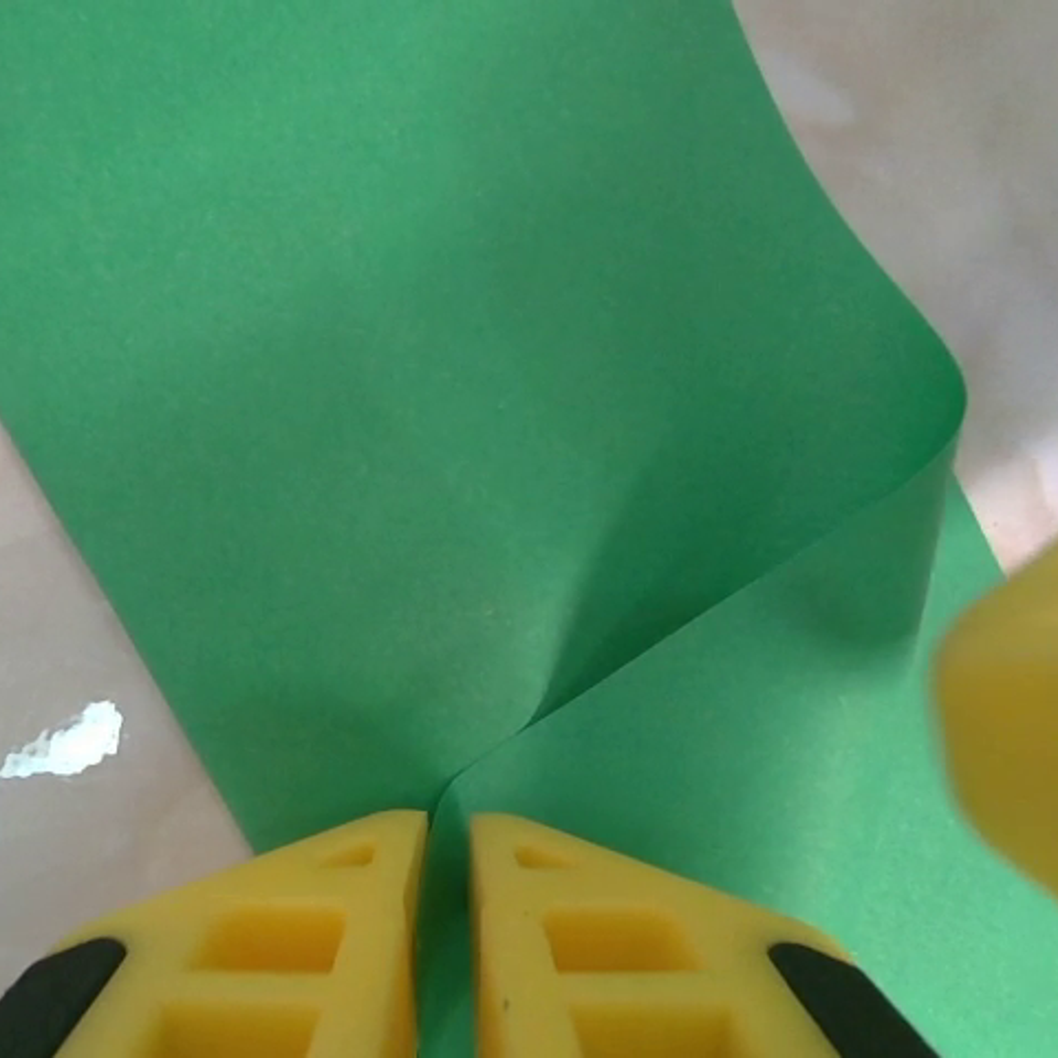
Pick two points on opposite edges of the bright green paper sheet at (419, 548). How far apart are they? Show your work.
Physical span: about 9.6 cm
Edges: (168, 697), (884, 275)
Apparent span = sqrt((884 - 168)^2 + (697 - 275)^2) = 831 px
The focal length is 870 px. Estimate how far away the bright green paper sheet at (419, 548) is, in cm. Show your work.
Distance = focal length * physical span / apparent span = 870 * 9.6 / 831 = 10.1 cm
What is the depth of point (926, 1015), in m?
0.11
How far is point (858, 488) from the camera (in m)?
0.10
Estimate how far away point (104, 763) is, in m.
0.09
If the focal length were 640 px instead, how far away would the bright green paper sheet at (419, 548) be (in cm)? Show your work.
Distance = focal length * physical span / apparent span = 640 * 9.6 / 831 = 7.4 cm
